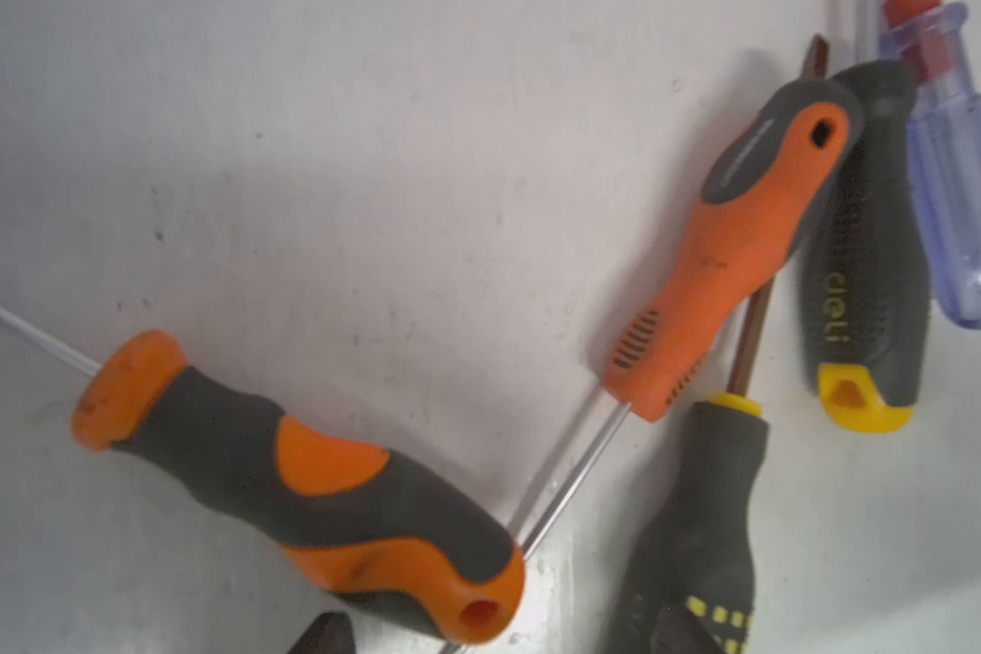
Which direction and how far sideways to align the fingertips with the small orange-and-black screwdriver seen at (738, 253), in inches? Estimate: 2.4 in to the right.
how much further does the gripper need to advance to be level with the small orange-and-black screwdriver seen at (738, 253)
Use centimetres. 5.4 cm.
